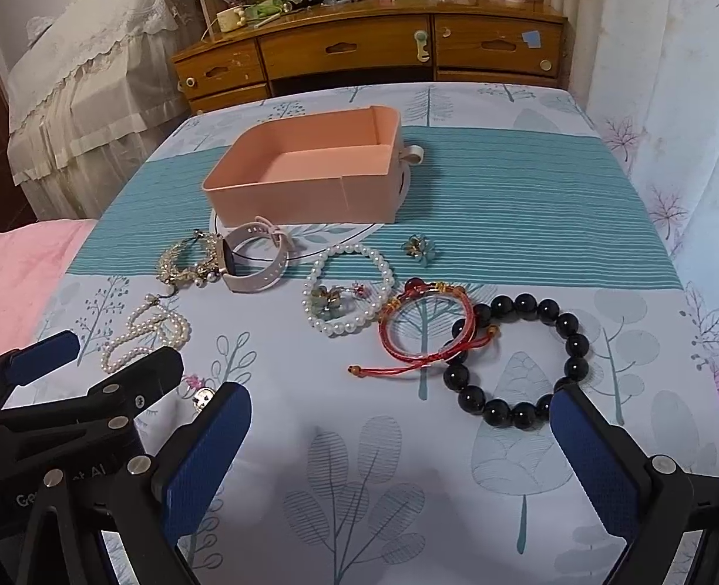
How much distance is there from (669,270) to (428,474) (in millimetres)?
249

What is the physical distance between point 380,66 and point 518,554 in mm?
1038

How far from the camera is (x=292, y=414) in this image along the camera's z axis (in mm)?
207

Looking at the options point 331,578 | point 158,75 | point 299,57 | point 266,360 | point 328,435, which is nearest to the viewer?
point 331,578

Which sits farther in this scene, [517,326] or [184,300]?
[184,300]

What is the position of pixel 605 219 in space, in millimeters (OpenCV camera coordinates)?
(214, -65, 257)

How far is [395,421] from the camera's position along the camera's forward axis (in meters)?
0.194

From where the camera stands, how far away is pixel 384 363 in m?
0.217

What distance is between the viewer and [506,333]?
21.3 centimetres

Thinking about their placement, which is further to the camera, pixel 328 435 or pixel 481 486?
pixel 328 435

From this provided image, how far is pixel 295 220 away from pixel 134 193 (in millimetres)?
309

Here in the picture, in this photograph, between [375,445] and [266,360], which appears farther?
[266,360]

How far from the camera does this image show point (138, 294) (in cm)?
30.0

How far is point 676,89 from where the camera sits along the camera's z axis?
27.4cm

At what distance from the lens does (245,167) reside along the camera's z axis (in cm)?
36.0

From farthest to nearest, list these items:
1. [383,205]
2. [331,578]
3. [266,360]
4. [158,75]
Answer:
1. [158,75]
2. [383,205]
3. [266,360]
4. [331,578]

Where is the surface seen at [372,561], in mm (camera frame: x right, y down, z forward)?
(2, 137, 147)

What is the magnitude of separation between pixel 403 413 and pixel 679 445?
17.8 centimetres

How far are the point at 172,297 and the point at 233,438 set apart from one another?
232 mm

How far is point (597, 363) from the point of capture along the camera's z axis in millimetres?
187

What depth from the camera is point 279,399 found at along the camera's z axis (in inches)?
8.44

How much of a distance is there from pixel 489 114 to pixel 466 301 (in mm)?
303

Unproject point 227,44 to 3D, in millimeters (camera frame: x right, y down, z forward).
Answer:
(-425, -738, 847)
